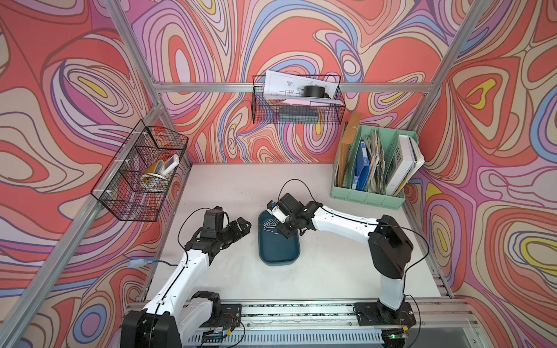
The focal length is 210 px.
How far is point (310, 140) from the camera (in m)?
1.157
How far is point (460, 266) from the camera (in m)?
0.796
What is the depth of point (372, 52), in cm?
83.6
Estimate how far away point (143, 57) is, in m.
0.822
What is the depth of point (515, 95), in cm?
60.7
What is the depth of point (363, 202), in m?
1.042
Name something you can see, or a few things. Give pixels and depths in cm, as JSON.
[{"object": "white book", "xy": [409, 157], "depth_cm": 88.4}, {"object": "tape rolls in basket", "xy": [160, 168], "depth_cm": 77.0}, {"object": "black tape roll", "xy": [315, 91], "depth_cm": 83.4}, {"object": "stack of magazines", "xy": [376, 184], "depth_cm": 101.8}, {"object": "brown folder", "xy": [350, 132], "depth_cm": 87.9}, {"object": "white paper sheets", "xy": [278, 85], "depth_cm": 87.4}]
